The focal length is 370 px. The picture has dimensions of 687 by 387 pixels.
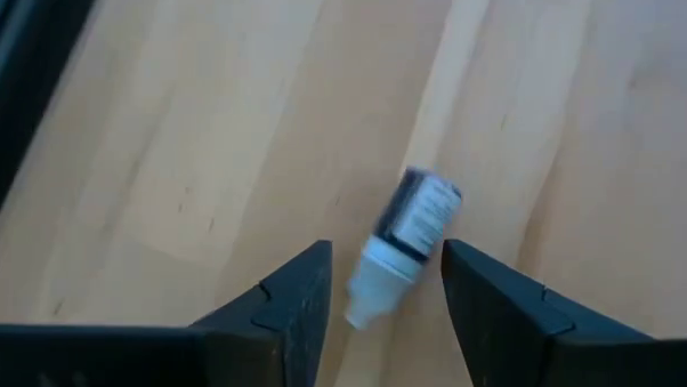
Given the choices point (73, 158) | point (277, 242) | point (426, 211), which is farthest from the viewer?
point (73, 158)

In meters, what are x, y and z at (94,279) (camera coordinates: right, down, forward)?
(-0.095, 0.032, 0.139)

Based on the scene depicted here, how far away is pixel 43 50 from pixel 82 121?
0.03 m

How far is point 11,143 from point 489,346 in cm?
19.1

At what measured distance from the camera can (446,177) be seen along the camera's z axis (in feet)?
0.42

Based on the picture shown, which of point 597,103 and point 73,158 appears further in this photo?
point 73,158

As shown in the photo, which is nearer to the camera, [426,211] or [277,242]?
[426,211]

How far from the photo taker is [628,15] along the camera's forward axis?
0.425 feet

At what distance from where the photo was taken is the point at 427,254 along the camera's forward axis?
11.2cm

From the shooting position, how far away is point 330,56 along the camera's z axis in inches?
5.68

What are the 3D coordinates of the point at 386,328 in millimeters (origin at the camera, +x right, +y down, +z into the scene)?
(14, 44, 121)

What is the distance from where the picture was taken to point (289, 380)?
6.3 centimetres

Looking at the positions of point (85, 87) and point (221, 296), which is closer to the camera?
point (221, 296)

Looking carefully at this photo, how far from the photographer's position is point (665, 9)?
0.13 meters

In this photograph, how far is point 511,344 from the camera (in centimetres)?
6.7

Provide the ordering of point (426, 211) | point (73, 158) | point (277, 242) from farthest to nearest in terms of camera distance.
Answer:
point (73, 158), point (277, 242), point (426, 211)

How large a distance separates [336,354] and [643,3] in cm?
16.2

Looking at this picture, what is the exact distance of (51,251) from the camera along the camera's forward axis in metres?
0.14

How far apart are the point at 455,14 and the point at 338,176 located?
77 millimetres

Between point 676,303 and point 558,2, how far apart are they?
10.8 centimetres

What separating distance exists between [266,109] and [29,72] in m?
0.10

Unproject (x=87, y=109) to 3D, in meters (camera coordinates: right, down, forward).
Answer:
(-0.109, -0.036, 0.156)

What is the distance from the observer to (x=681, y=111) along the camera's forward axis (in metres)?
0.12
